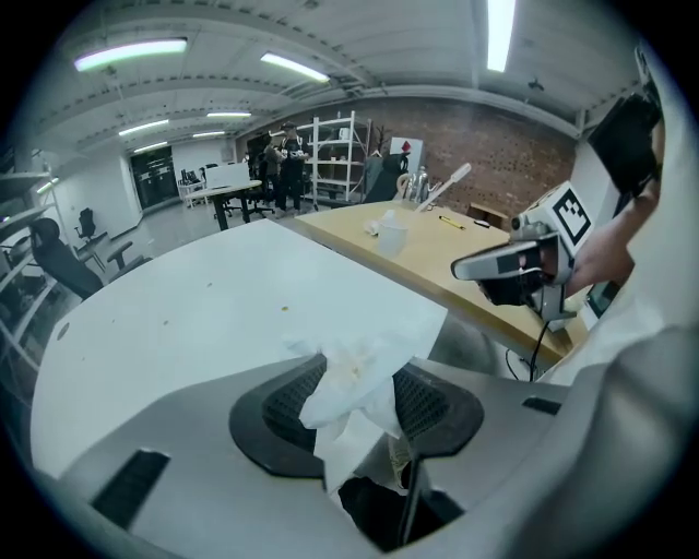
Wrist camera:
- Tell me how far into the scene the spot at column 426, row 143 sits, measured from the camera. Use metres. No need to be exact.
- 2.46 metres
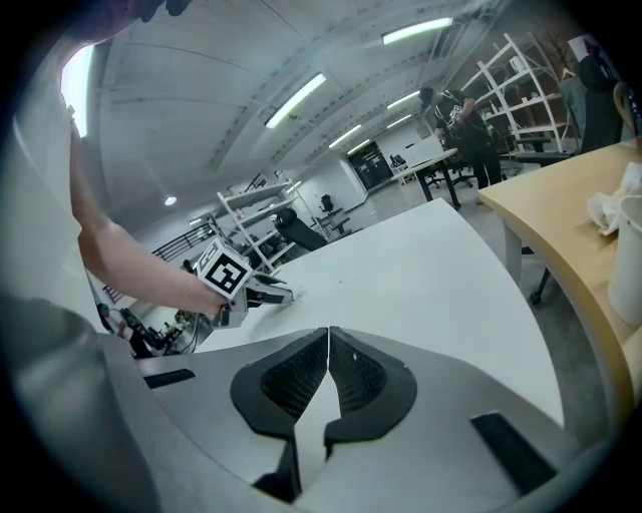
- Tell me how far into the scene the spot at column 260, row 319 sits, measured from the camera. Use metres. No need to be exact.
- 0.36 metres
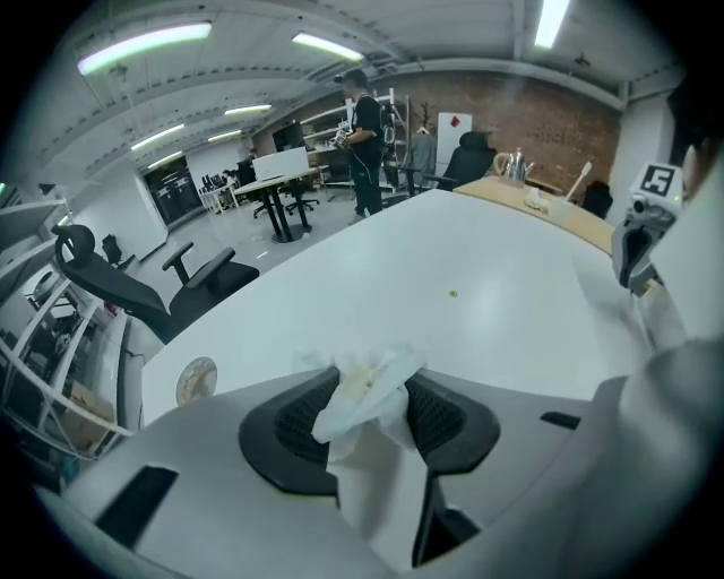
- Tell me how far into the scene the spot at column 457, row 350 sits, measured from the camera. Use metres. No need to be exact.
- 0.12 metres
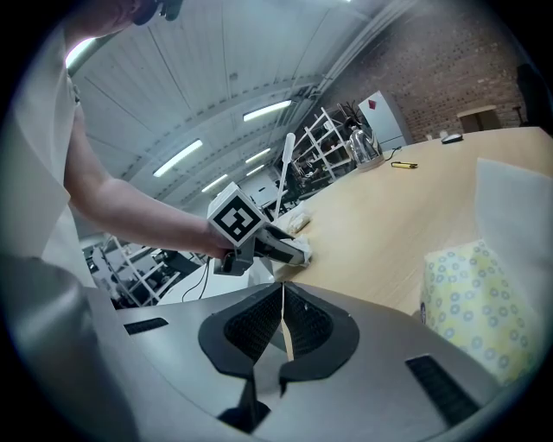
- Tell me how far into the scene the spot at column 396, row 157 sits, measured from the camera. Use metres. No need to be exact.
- 0.50 metres
